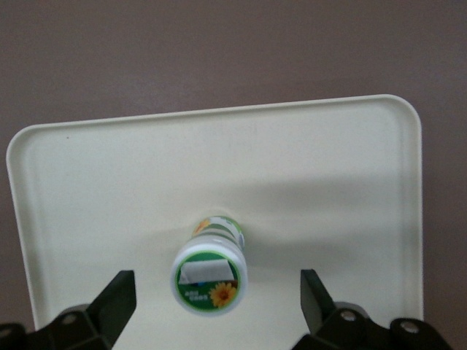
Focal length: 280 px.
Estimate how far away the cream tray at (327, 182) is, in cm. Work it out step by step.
True size ≈ 39.2 cm
Opposite edges: (22, 249), (422, 214)
Size in the image = √((422 - 22)² + (249 - 214)²) = 402 px
Distance = focal length × true size / size in the image = 280 × 39.2 / 402 = 27.3 cm
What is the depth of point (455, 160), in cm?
26.9
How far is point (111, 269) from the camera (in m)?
0.28
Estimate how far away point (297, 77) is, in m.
0.26
